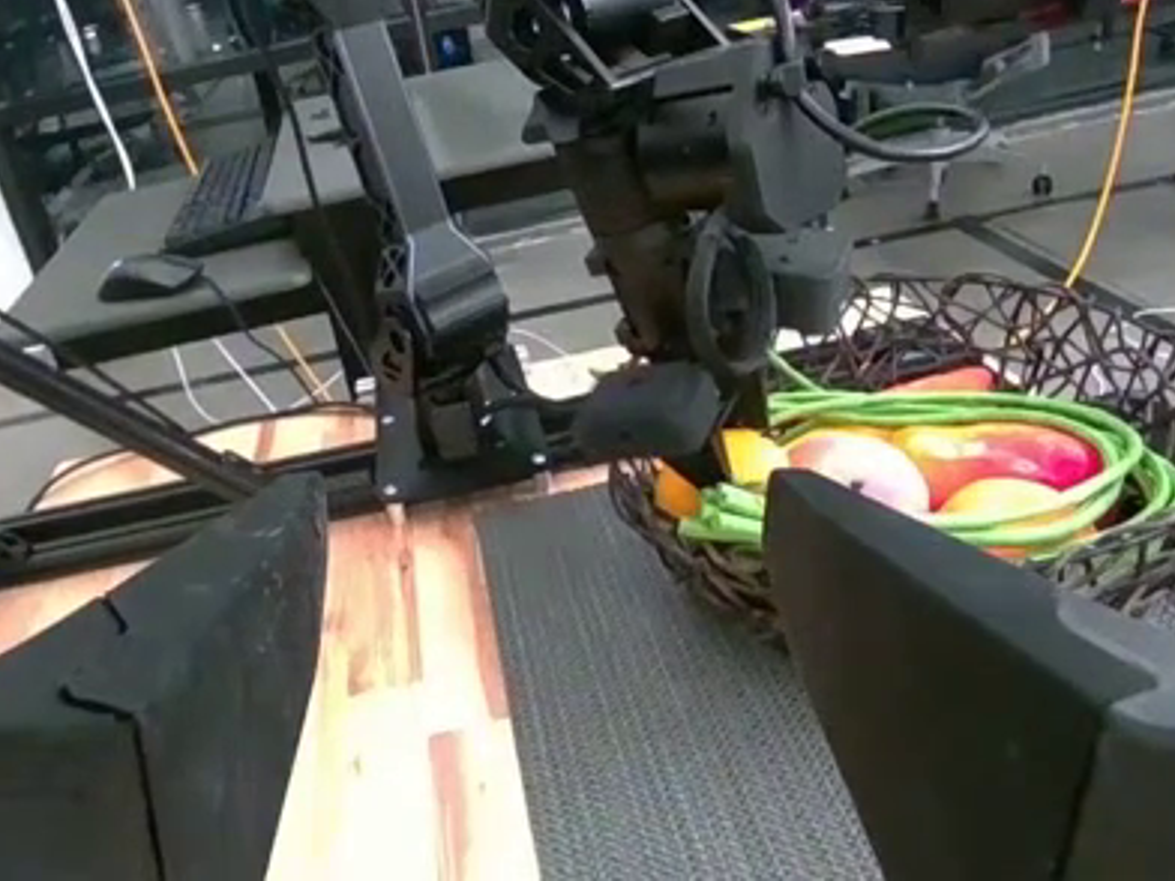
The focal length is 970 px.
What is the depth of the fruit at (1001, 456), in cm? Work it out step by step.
Physical span ≈ 8.7 cm
Edges: (919, 468), (1088, 444)
Span in pixels = √((1088 − 919)² + (468 − 444)²) = 171 px
Distance = focal length × physical span ÷ span in pixels = 970 × 8.7 ÷ 171 = 49.4 cm
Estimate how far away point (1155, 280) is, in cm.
257.9
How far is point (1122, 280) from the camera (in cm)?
261.5
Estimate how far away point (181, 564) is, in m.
0.08
